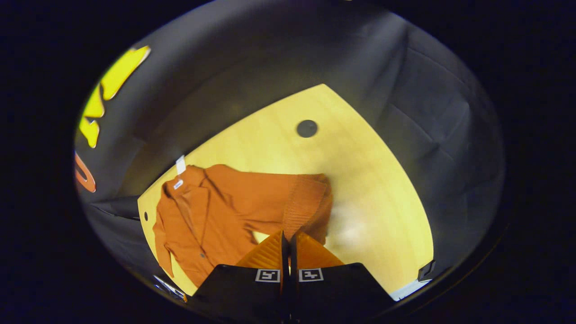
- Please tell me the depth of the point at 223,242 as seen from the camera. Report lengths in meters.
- approximately 0.276 meters
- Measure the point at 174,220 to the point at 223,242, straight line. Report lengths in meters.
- approximately 0.219 meters
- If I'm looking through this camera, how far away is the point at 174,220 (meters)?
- approximately 0.327 meters
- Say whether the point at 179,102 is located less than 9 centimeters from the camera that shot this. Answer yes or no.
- no
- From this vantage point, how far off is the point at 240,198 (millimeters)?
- approximately 315 millimeters
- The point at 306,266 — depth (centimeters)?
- approximately 7.3 centimeters
